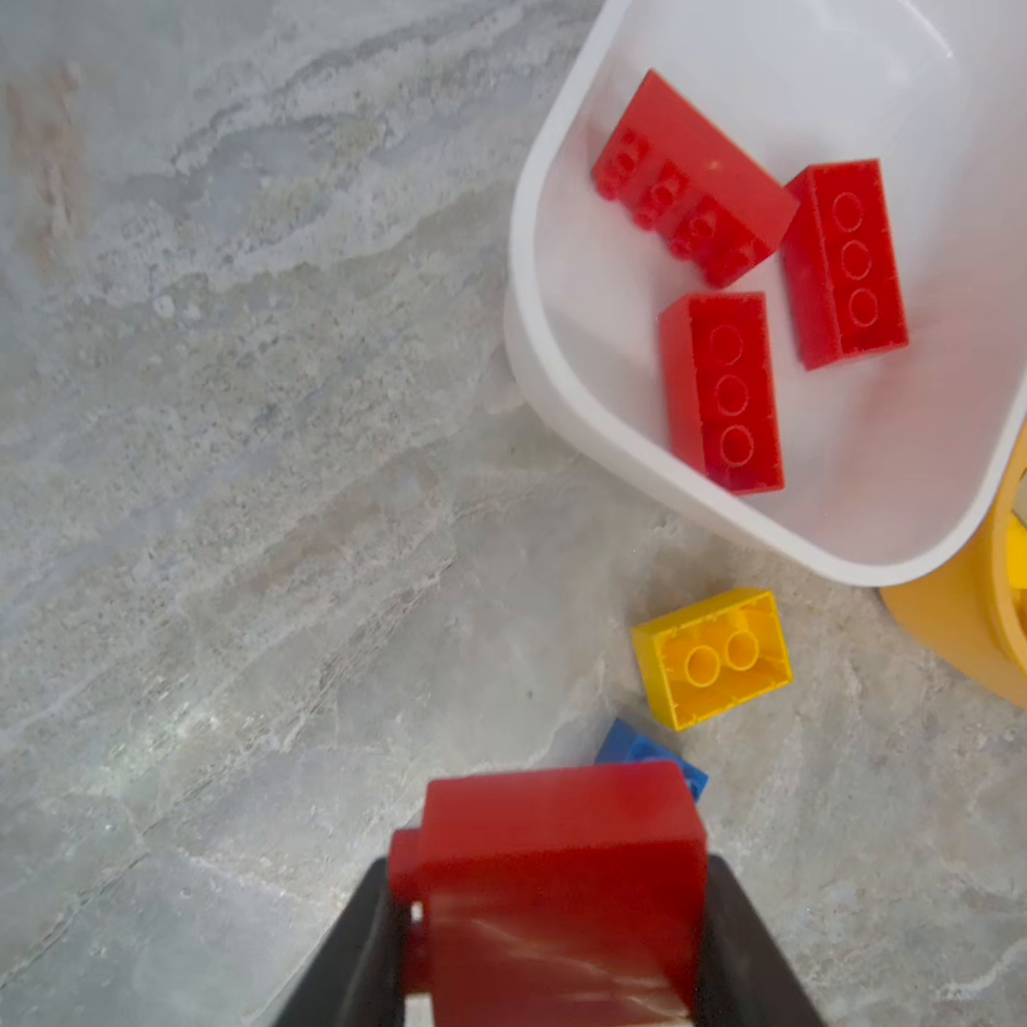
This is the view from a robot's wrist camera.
[request] Tell me the distance between the camera and the white tub. Measure in cm. No need to be exact. Leave out the unit.
[reply] 25
[request] The square yellow brick @ <709, 651>: how wide? Measure in cm. No need to be exact. Leave out the unit.
[reply] 4
[request] In the real world, how long is the square yellow brick @ <709, 651>? Measure in cm. No need to be exact. Leave out the unit.
[reply] 5
